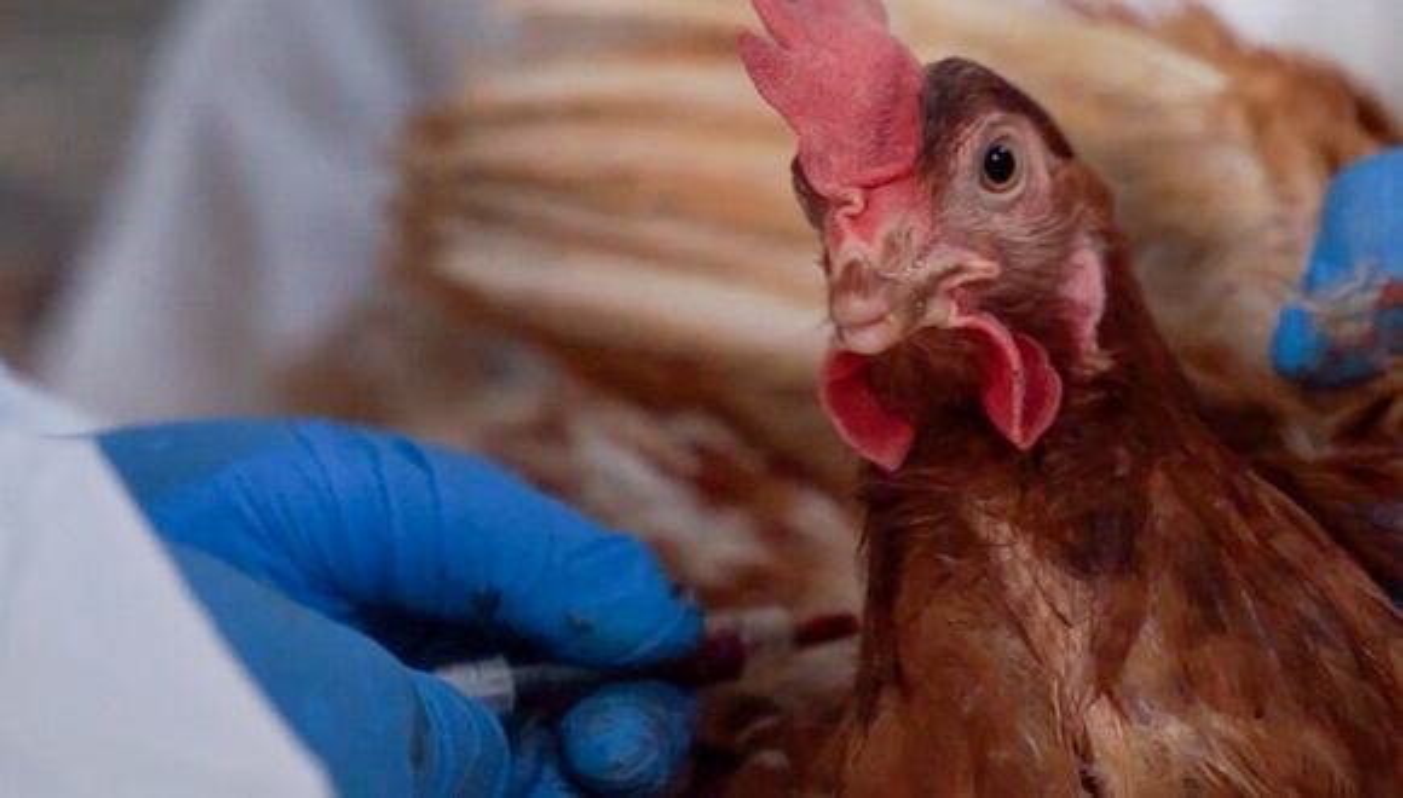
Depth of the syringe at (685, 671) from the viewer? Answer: about 0.595 metres
